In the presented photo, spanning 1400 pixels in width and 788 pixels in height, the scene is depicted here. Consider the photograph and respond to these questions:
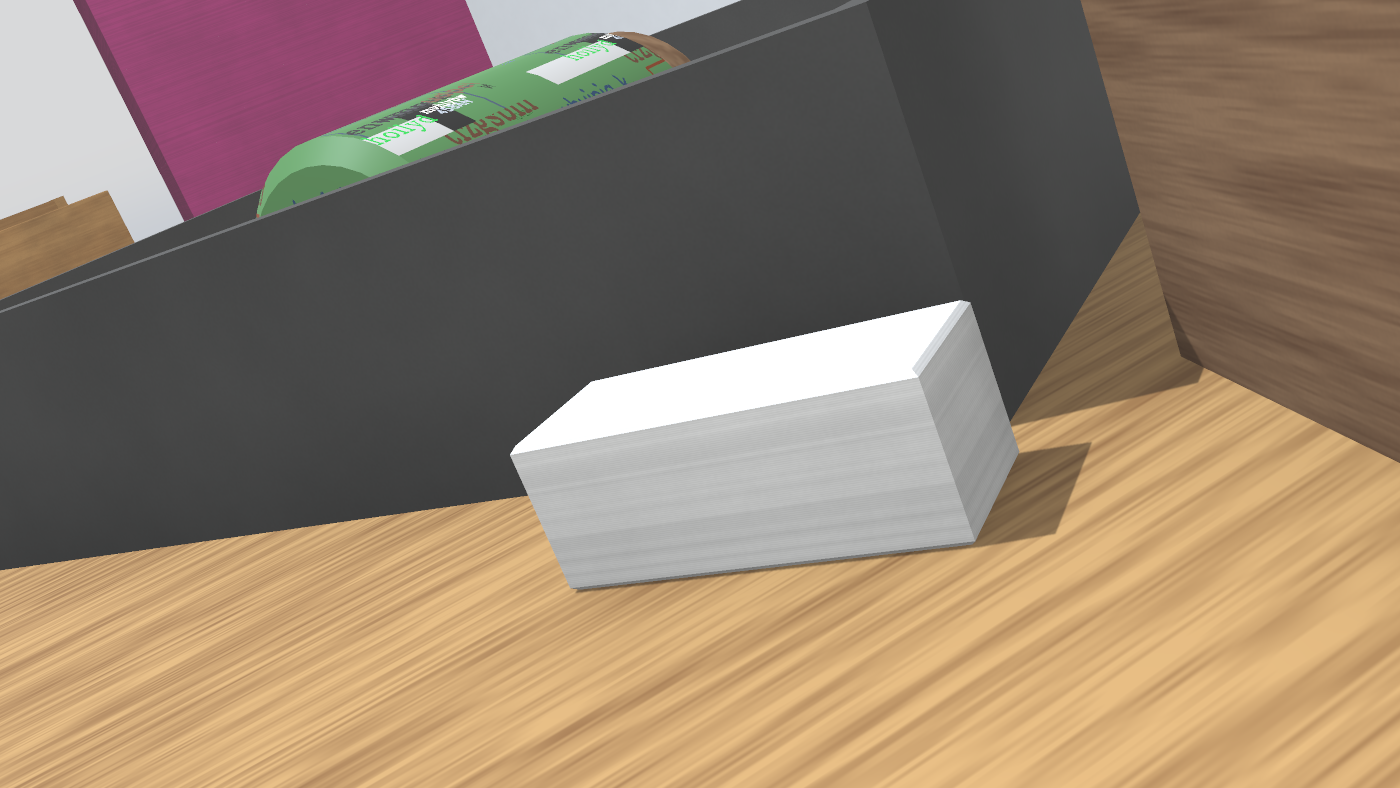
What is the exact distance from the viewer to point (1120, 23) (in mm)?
196

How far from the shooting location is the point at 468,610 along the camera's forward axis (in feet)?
0.779

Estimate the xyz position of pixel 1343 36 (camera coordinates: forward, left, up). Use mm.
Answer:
(143, -70, 39)

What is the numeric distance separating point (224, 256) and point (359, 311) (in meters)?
0.039

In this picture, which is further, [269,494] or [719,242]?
[269,494]

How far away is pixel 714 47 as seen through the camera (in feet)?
1.778

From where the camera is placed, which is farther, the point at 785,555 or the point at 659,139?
the point at 659,139

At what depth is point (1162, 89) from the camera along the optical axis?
0.191 metres

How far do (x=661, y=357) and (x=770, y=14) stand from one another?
31.0 cm

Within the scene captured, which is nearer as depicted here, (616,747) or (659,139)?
(616,747)

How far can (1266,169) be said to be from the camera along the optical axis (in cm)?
17.1

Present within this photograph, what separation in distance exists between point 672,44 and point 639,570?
37.7cm

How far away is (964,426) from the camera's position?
0.192 metres

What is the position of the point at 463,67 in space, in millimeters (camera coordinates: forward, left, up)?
(1966, 357, 492)

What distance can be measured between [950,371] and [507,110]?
0.707 ft

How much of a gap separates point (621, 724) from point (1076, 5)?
20.2 cm

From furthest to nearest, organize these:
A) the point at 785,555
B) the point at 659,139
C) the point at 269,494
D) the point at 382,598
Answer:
1. the point at 269,494
2. the point at 382,598
3. the point at 659,139
4. the point at 785,555

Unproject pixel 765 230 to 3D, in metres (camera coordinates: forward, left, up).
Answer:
(0.229, -0.012, 0.029)

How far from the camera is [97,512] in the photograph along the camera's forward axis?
373 mm

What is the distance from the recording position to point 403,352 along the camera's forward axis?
285 mm

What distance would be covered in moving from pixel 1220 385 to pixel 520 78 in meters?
0.246

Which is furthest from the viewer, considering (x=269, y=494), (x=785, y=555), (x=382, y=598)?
(x=269, y=494)

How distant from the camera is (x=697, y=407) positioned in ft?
0.661
